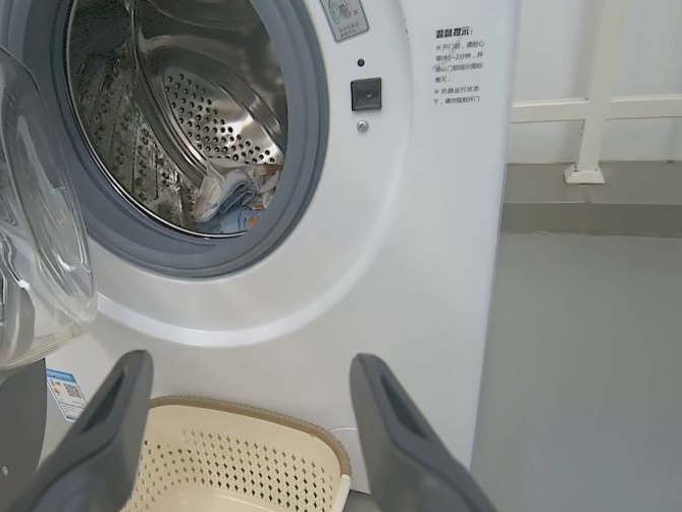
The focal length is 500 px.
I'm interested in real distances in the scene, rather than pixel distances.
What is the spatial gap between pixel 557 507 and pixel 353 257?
0.363 metres

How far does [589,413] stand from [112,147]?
0.669 meters

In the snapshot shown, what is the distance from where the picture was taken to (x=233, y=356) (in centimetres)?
50.7

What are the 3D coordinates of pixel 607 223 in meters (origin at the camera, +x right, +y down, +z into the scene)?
(0.502, -0.059, 1.091)

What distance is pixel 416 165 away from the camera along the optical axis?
14.67 inches

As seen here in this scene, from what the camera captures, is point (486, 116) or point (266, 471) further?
point (266, 471)

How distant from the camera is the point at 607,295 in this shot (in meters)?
0.922

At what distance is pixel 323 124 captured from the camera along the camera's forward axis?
0.391 metres

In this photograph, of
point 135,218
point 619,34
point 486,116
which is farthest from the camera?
point 619,34

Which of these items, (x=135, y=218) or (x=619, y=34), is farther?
(x=619, y=34)

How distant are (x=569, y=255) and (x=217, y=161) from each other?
71.8cm

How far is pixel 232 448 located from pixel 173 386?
98 mm

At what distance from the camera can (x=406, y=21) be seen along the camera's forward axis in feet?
1.086

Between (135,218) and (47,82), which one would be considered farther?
(135,218)

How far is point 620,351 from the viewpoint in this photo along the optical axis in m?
0.790

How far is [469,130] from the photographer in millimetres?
353

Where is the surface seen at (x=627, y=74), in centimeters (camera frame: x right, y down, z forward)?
(52.9, -33.9, 108.0)

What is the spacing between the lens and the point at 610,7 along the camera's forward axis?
95.6 cm

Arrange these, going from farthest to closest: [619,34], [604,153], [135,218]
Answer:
1. [604,153]
2. [619,34]
3. [135,218]

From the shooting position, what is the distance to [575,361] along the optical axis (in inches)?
30.42

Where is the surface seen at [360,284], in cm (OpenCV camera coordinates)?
(1.4, 2.4, 42.8)

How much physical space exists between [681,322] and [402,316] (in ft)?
1.989

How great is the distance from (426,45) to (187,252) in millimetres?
293
